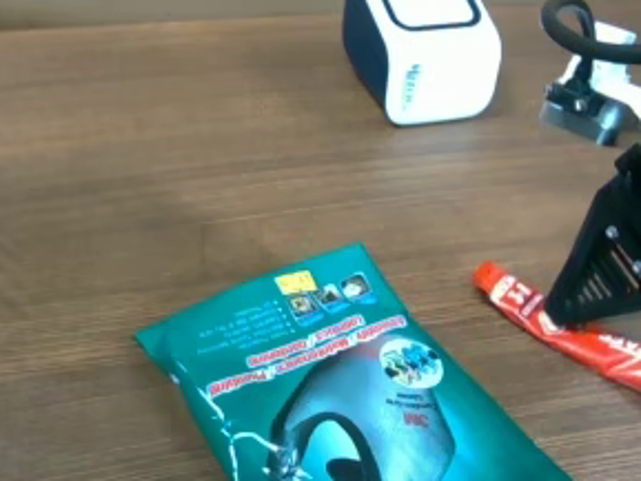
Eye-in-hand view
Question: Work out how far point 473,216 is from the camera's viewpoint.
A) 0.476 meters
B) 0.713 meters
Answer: A)

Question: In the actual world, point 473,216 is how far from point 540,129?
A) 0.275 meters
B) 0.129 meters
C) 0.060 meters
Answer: B)

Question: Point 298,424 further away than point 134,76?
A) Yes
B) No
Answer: B)

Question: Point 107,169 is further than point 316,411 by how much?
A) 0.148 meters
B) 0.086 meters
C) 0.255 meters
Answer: A)

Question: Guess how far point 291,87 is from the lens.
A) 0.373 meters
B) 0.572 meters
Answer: B)

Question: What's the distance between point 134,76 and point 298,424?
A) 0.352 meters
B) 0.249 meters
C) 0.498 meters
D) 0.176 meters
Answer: A)

